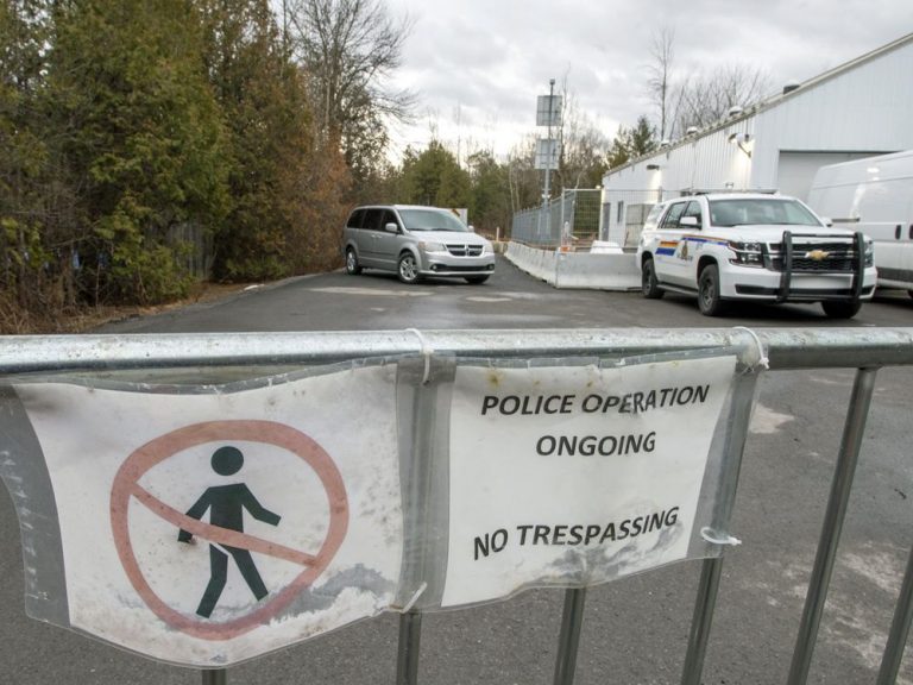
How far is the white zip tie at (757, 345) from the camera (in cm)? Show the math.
Endpoints: (745, 326), (763, 370)
Physical size ≈ 9.9 cm
Size in the image = sqrt((763 - 745)^2 + (370 - 326)^2) = 48 px
Focal length ≈ 690 px
Distance from the camera = focal length * physical size / size in the image = 690 * 9.9 / 48 = 142.3 cm
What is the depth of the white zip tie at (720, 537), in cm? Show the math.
Endpoints: (699, 530), (741, 544)
Physical size ≈ 9.8 cm
Size in the image = sqrt((741 - 699)^2 + (544 - 530)^2) = 44 px
Distance from the camera = focal length * physical size / size in the image = 690 * 9.8 / 44 = 153.7 cm
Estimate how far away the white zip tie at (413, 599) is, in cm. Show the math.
Endpoints: (426, 582), (403, 614)
Physical size ≈ 7.8 cm
Size in the image = sqrt((426 - 403)^2 + (614 - 582)^2) = 39 px
Distance from the camera = focal length * physical size / size in the image = 690 * 7.8 / 39 = 138.0 cm
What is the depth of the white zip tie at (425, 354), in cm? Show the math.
Endpoints: (410, 328), (426, 383)
Physical size ≈ 10.2 cm
Size in the image = sqrt((426 - 410)^2 + (383 - 328)^2) = 57 px
Distance from the camera = focal length * physical size / size in the image = 690 * 10.2 / 57 = 123.5 cm
